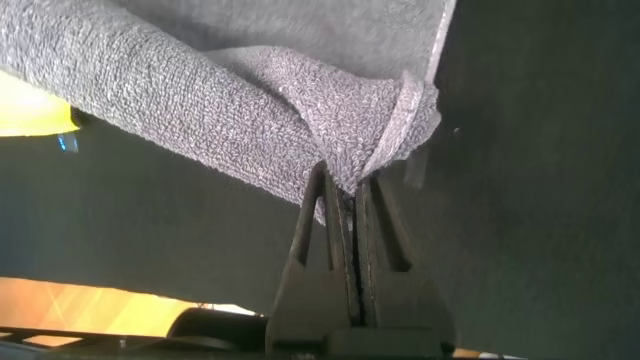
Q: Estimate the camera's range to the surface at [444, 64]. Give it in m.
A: 0.215 m
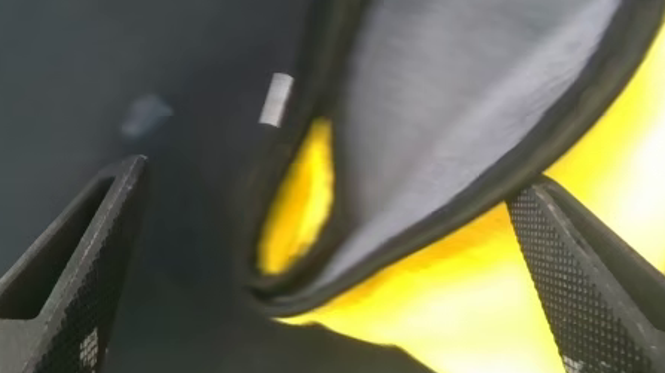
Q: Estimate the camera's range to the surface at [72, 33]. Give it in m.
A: 0.267 m
